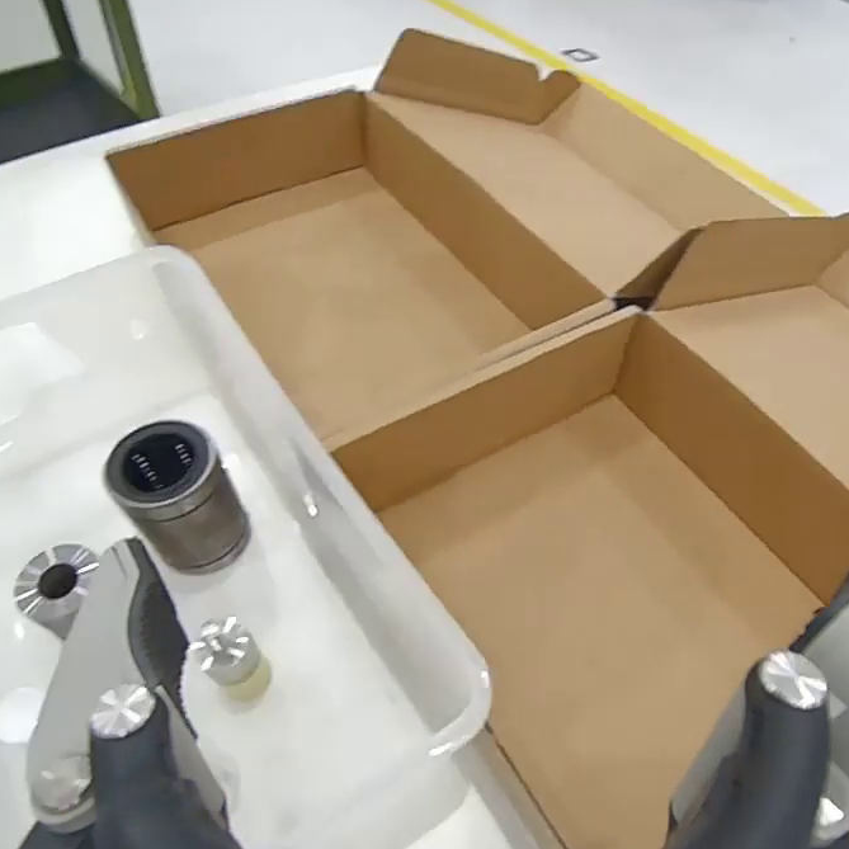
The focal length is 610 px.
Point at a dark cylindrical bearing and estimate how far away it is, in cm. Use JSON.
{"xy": [179, 495], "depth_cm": 27.2}
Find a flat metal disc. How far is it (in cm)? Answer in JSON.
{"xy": [51, 581], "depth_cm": 27.1}
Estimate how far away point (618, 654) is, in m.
0.31
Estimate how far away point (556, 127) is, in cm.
60.0
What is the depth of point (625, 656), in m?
0.31
